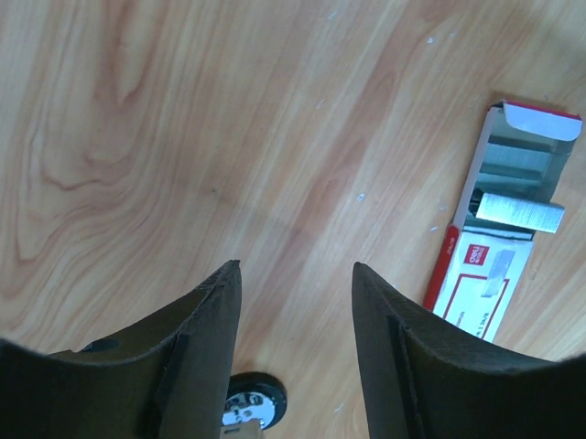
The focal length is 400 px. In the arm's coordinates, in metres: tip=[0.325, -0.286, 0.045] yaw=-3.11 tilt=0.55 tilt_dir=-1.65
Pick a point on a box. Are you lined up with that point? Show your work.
Box: at (506, 210)
Spot straight below the gripper: (290, 236)
Offset right in the picture ≈ 0.097 m
Offset up in the picture ≈ 0.015 m
Picture right, in the arm's axes = (cos(yaw), sin(yaw)) = (cos(-3.11), sin(-3.11)) = (-1.000, -0.032)
Picture up, in the arm's axes = (-sin(yaw), cos(yaw)) = (0.032, -1.000)
Move = offset right · picture right + offset up · picture up = 0.097 · (-1.000, -0.032) + 0.015 · (0.032, -1.000) = (-0.097, -0.018) m
Goal = tip + move = (0.325, -0.286) + (-0.097, -0.018) = (0.228, -0.304) m
Length of the move = √((-0.097)² + (-0.018)²) = 0.099 m
Lined up (within 0.02 m)? 0.099 ≥ 0.02, so no
